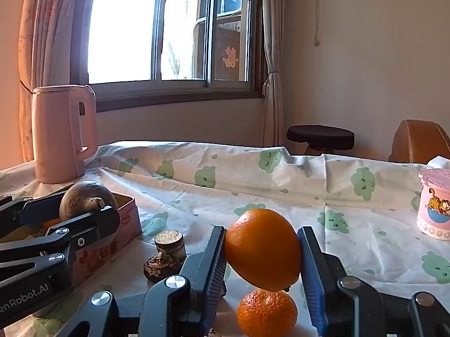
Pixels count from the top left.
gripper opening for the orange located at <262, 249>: 3.8 cm.
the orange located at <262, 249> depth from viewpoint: 10.1 cm.
